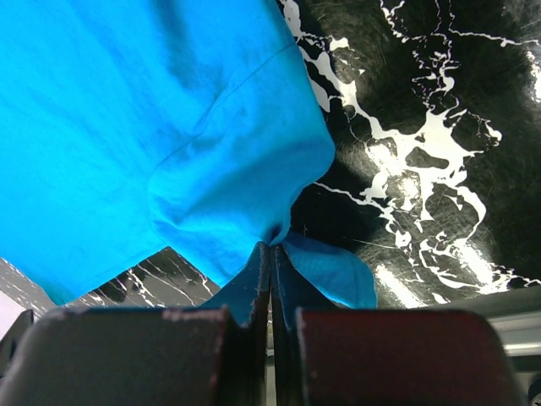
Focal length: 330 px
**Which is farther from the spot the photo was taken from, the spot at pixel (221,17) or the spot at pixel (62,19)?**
Probably the spot at pixel (62,19).

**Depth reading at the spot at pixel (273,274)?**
0.107 m from the camera.

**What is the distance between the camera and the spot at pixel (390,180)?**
0.160 m or so.

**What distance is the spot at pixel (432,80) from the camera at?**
I'd estimate 0.126 m.

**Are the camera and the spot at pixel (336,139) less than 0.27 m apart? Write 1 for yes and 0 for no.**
1

